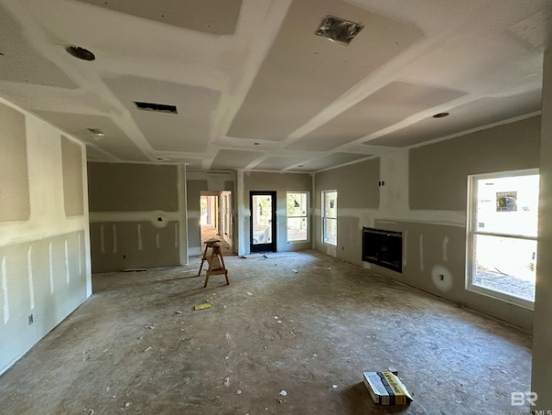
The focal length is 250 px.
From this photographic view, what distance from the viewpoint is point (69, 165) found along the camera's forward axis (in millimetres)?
3505

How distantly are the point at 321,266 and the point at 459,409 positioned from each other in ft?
13.7

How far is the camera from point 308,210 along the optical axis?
7.99m

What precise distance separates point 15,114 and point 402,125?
420 centimetres

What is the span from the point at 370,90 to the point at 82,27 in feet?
6.63

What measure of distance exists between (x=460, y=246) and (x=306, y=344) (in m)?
2.72

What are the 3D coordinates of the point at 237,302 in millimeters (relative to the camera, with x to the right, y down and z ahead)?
(-577, 1446, 3693)

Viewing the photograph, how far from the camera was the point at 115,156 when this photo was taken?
16.5 ft

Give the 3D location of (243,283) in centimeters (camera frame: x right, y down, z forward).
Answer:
(-62, 144, 460)

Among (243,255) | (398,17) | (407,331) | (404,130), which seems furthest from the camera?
(243,255)

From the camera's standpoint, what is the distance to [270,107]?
252cm

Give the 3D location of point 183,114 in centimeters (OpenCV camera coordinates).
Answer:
(-100, -100, 269)

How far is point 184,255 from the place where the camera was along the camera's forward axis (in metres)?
6.07

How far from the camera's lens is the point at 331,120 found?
2924 mm

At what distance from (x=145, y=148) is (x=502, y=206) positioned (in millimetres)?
5525

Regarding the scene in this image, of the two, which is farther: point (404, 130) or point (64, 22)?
point (404, 130)

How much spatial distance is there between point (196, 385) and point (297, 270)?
144 inches

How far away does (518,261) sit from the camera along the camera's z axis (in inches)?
119

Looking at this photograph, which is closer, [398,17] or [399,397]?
[398,17]

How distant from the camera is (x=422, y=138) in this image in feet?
12.6

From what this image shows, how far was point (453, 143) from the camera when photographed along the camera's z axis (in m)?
3.65

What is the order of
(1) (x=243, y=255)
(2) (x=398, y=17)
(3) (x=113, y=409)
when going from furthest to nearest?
(1) (x=243, y=255) > (3) (x=113, y=409) > (2) (x=398, y=17)

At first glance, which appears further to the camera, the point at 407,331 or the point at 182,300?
the point at 182,300
